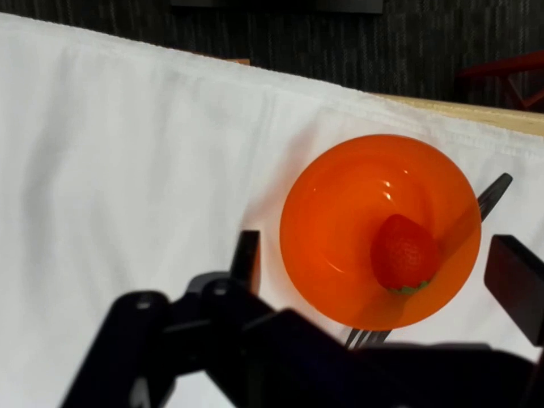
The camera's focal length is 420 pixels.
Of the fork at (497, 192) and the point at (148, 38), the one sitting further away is the point at (148, 38).
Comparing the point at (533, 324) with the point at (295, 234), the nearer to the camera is the point at (533, 324).
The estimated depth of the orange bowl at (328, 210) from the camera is 27 cm.
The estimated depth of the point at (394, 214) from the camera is 27 cm.
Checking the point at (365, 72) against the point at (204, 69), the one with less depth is the point at (204, 69).
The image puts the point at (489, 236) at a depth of 28 cm.
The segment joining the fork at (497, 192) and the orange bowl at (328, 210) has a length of 12 cm.
